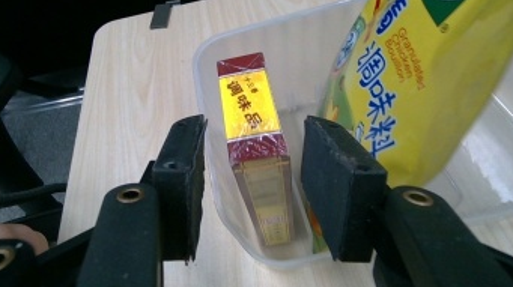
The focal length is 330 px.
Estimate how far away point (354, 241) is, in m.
0.077
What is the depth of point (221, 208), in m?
0.158
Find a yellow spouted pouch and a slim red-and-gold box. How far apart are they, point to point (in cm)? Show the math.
Yellow spouted pouch: pixel (423, 50), depth ~ 12.2 cm
Slim red-and-gold box: pixel (250, 135), depth ~ 13.2 cm
Gap across the image ~ 7.2 cm
Depth gap = 13.2 - 12.2 = 1.0 cm
Distance = sqrt(gap across the image**2 + depth gap**2) = sqrt(7.2**2 + 1.0**2) = 7.3 cm
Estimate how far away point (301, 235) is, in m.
0.222
